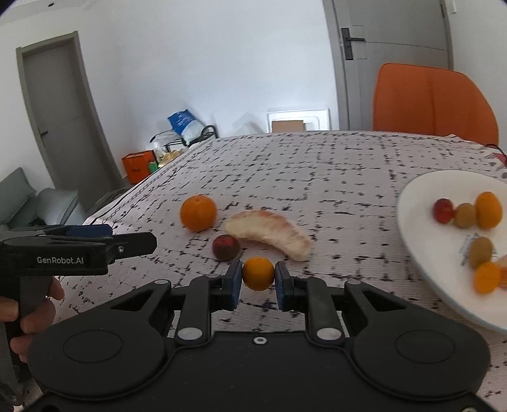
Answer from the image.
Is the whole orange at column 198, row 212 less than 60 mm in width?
yes

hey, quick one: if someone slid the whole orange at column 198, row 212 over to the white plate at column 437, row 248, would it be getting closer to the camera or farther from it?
closer

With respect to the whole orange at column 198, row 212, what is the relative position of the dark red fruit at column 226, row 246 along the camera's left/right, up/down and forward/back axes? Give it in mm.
right 36 mm, down 30 mm, back 38 mm

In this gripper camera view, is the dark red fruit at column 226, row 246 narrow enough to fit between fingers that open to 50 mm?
yes

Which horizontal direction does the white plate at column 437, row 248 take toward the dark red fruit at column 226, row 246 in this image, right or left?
left

